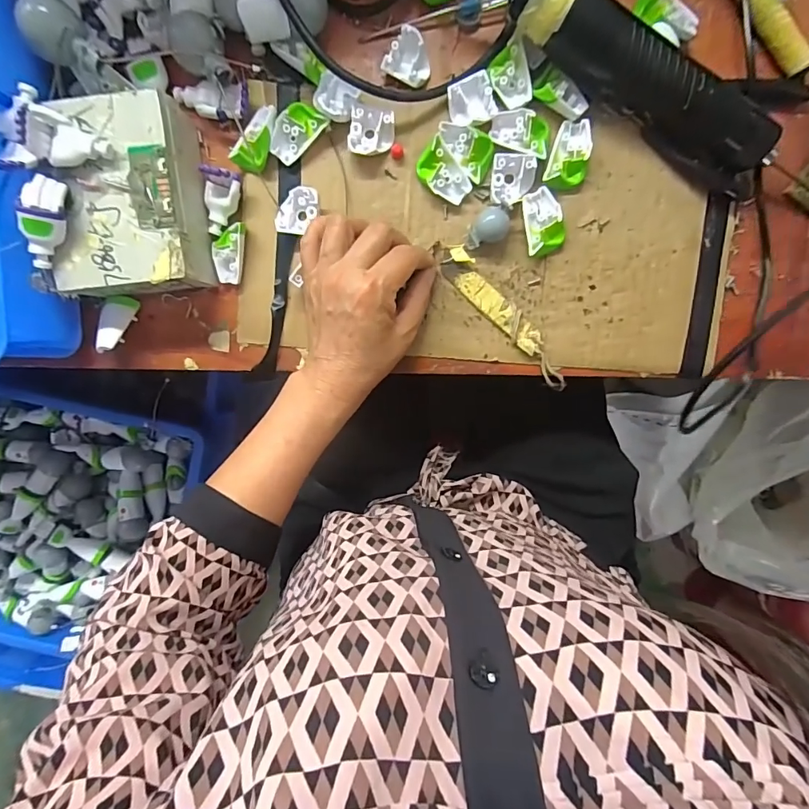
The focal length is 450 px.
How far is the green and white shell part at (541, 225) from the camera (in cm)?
33.1
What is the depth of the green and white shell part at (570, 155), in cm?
32.2
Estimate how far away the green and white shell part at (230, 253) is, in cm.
34.3
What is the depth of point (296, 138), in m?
0.321
